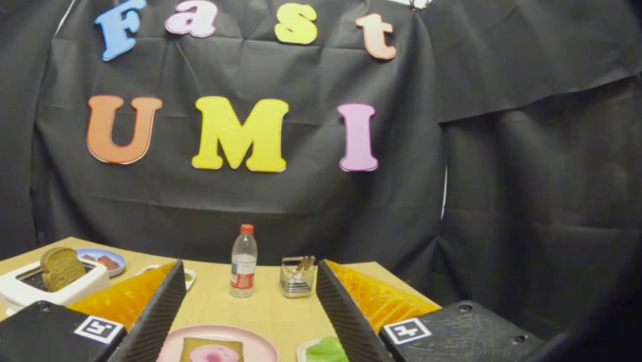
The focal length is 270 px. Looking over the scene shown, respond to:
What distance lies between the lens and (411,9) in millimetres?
1089

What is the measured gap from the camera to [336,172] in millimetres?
1060

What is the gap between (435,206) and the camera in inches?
43.02

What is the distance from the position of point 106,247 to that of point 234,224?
0.504 metres

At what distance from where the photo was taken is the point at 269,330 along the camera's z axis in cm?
50.0

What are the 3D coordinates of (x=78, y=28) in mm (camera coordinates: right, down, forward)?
(-1059, -764, 657)

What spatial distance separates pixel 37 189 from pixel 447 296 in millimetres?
1763

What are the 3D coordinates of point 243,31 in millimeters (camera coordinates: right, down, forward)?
(-299, -707, 942)

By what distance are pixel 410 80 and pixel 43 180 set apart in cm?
165.7

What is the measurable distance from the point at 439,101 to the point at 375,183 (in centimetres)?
51.0

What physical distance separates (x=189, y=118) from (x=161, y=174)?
0.880ft

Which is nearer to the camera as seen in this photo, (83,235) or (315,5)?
(83,235)

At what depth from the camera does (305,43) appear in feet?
3.302

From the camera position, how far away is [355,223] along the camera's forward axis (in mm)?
1102

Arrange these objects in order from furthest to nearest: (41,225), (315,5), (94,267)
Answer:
1. (315,5)
2. (41,225)
3. (94,267)

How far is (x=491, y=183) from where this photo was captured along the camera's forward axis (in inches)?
33.86

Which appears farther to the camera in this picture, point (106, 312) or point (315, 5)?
point (315, 5)

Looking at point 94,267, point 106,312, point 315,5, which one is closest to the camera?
point 106,312

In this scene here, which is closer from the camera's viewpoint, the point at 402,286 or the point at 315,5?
the point at 402,286

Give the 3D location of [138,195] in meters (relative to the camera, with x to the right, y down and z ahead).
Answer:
(-0.666, 0.087, 0.857)

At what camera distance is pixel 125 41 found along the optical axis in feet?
2.587

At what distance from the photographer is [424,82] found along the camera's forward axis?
108.1 cm

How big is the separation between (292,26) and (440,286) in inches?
56.23
